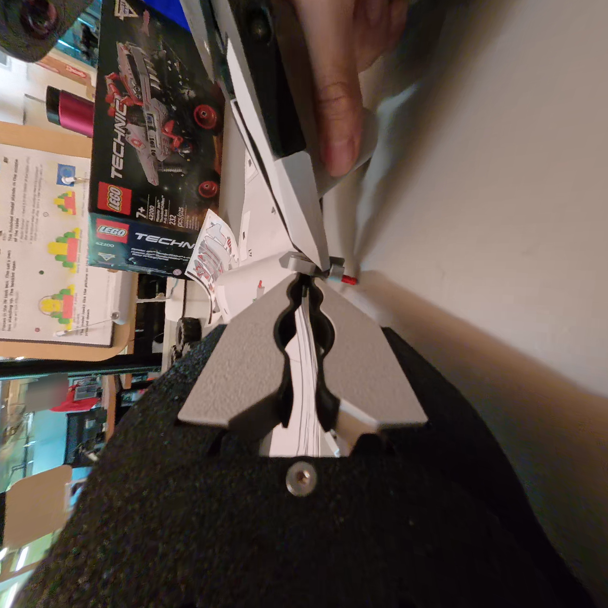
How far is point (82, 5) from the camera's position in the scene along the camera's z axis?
0.108 m

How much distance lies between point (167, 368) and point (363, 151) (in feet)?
2.002

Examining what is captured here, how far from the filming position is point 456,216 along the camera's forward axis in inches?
4.46

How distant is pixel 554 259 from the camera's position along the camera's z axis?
0.288 ft

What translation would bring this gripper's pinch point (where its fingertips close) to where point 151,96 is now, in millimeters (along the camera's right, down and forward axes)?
(-183, -235, 155)

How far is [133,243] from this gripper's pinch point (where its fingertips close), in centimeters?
28.3

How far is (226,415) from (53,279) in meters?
0.485

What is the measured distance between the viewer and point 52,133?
379mm

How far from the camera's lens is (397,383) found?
74 millimetres

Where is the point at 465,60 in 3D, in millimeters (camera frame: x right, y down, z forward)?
(72, -108, 113)

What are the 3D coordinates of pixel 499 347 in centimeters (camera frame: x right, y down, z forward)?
(7.6, 1.7, 9.9)

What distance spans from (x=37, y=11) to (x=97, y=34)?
2.599 meters

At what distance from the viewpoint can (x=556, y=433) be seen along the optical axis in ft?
0.279

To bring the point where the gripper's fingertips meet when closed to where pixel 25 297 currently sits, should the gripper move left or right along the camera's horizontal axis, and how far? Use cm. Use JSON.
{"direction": "left", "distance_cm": 41.4}

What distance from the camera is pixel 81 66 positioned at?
4623 millimetres

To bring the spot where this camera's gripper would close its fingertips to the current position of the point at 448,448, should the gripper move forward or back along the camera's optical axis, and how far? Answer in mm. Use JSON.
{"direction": "back", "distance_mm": 94}

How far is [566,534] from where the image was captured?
0.082 metres

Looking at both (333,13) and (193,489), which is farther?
(333,13)

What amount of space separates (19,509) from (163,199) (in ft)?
6.344

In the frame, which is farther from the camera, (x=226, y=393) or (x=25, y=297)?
(x=25, y=297)

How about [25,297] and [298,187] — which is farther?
[25,297]

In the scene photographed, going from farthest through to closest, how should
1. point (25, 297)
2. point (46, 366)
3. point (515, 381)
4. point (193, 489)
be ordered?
point (46, 366) > point (25, 297) > point (515, 381) > point (193, 489)

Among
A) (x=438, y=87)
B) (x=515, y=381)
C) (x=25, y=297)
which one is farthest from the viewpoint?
(x=25, y=297)

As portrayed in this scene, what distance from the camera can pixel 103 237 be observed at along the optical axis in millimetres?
305

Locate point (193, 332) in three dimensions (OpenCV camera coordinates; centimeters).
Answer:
(-16.7, 4.3, 38.6)

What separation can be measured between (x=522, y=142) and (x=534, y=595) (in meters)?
0.129

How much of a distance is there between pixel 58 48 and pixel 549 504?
7049 mm
